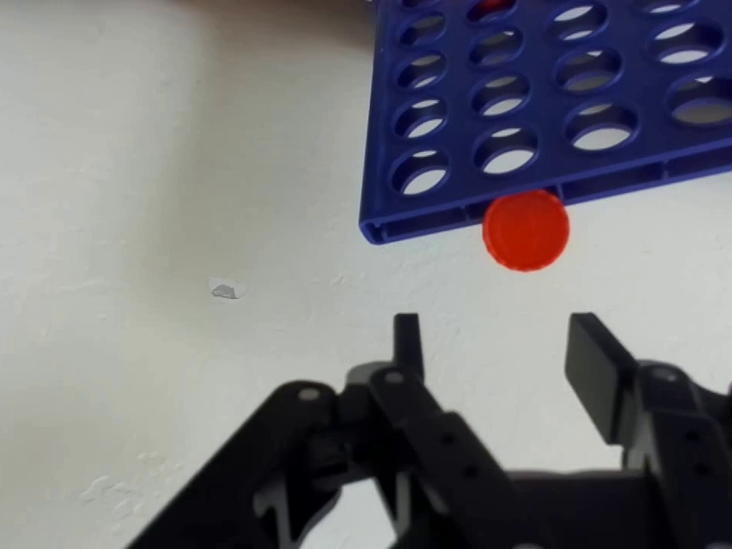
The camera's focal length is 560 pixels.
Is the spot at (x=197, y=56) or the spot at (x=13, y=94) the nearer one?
The spot at (x=13, y=94) is closest.
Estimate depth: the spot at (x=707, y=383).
About 14.7 inches from the camera.
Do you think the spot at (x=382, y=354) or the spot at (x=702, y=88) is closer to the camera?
It's the spot at (x=702, y=88).
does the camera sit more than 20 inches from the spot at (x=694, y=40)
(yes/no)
no
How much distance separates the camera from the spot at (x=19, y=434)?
The camera is 10.5 inches from the spot at (x=19, y=434).
